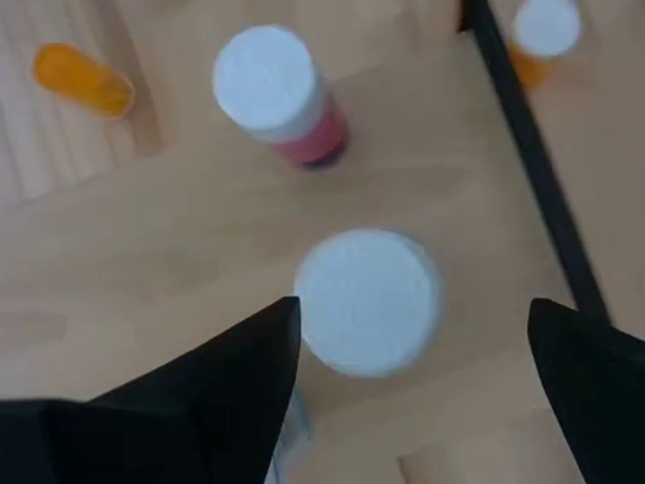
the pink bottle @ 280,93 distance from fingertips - 0.099 m.
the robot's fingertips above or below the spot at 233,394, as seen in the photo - Above.
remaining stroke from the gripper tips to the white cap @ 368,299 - 0.021 m.
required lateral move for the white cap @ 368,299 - Left.
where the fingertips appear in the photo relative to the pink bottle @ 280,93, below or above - Below.
